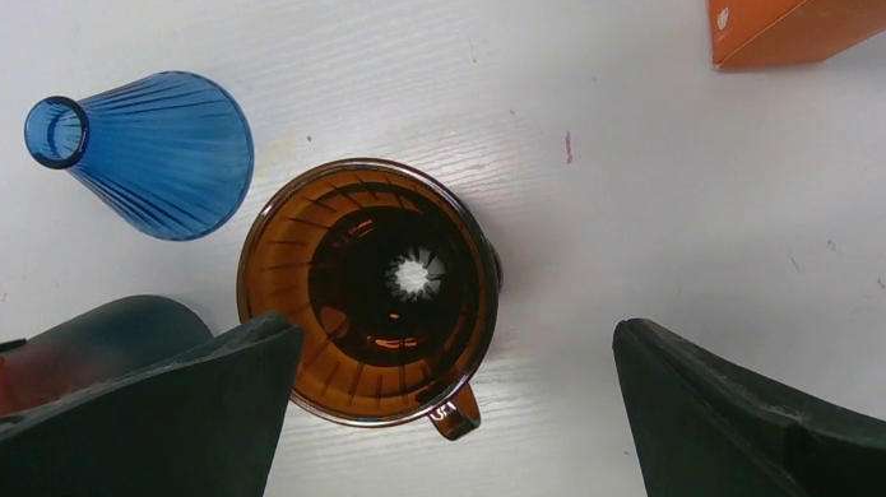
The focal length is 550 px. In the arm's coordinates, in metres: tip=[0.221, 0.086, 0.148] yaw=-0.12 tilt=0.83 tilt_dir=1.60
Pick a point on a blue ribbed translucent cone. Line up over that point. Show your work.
Blue ribbed translucent cone: pixel (152, 140)
Spot straight below the gripper: (482, 299)
Offset right in the image ≈ -0.164 m
Offset up in the image ≈ 0.068 m
Image right, in the arm's axes = (cos(yaw), sin(yaw)) = (cos(-0.12), sin(-0.12)) = (0.993, -0.120)
Image up, in the arm's axes = (-sin(yaw), cos(yaw)) = (0.120, 0.993)
Move = offset right × image right + offset up × image up = -0.164 × (0.993, -0.120) + 0.068 × (0.120, 0.993) = (-0.155, 0.087) m
Target = tip + move = (0.221, 0.086) + (-0.155, 0.087) = (0.066, 0.173) m
Distance to move = √((-0.155)² + 0.087²) = 0.178 m
Lined up before moving (within 0.02 m)? 0.178 ≥ 0.02, so no
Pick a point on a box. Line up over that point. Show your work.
Box: pixel (797, 7)
Spot straight below the gripper: (482, 299)
Offset right in the image ≈ 0.111 m
Offset up in the image ≈ 0.108 m
Image right, in the arm's axes = (cos(yaw), sin(yaw)) = (cos(-0.12), sin(-0.12)) = (0.993, -0.120)
Image up, in the arm's axes = (-sin(yaw), cos(yaw)) = (0.120, 0.993)
Move = offset right × image right + offset up × image up = 0.111 × (0.993, -0.120) + 0.108 × (0.120, 0.993) = (0.123, 0.094) m
Target = tip + move = (0.221, 0.086) + (0.123, 0.094) = (0.344, 0.180) m
Distance to move = √(0.123² + 0.094²) = 0.155 m
Lined up before moving (within 0.02 m)? 0.155 ≥ 0.02, so no
